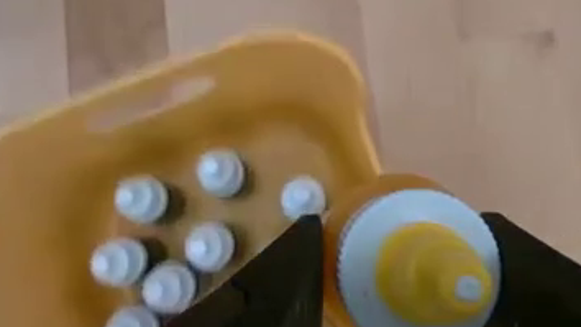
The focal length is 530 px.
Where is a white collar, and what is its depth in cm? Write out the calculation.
Location: (353, 311)
Endpoints: (337, 271), (499, 271)
Apparent span = 499 − 337 = 162 px
True span ≈ 2.6 cm
Distance = focal length × true span / apparent span = 530 × 2.6 / 162 = 8.5 cm
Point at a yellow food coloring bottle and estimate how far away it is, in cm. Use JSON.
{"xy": [416, 273], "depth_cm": 8.0}
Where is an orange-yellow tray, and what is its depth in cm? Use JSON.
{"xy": [36, 170], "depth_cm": 18.2}
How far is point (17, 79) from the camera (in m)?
0.253
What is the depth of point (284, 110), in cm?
23.4
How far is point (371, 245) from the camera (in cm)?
8.6
